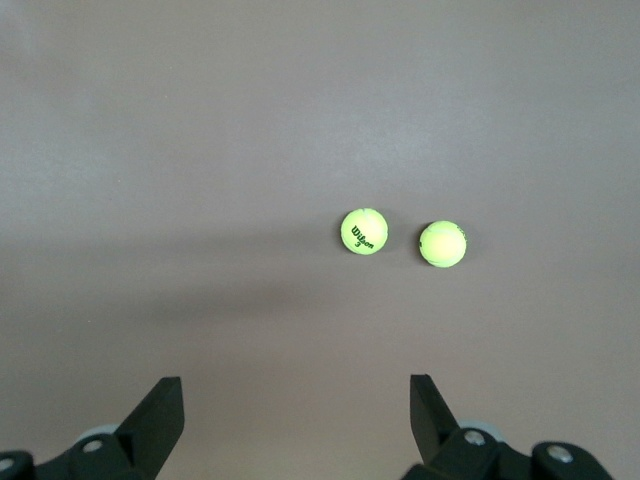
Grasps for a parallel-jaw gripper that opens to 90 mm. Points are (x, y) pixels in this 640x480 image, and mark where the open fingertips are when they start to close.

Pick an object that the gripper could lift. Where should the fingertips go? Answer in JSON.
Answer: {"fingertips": [[426, 267], [455, 216]]}

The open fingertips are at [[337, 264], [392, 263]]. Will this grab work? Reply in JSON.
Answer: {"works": false, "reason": "misses"}

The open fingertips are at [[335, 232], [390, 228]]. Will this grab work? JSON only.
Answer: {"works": true}

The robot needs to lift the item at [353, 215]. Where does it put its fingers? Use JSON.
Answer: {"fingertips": [[340, 248], [386, 211]]}

